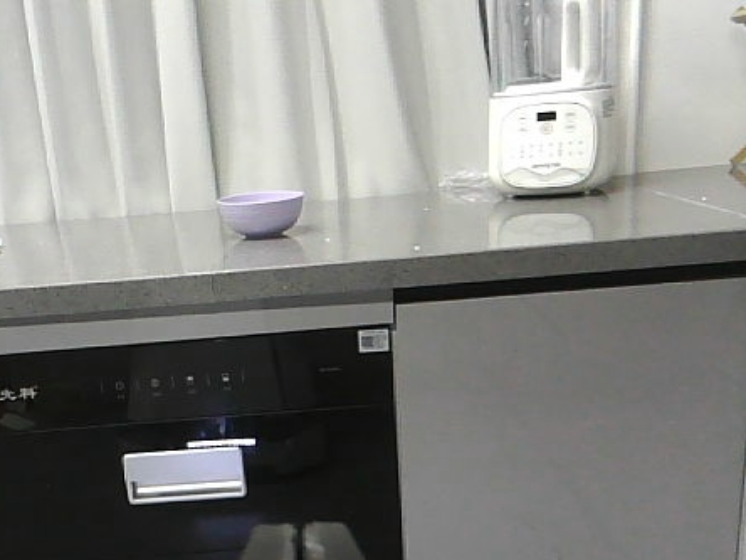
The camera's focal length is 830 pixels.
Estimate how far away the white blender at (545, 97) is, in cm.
128.9
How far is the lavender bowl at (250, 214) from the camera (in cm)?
123.4
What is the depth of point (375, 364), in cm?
109.4
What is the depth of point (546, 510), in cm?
115.3
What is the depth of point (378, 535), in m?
1.18
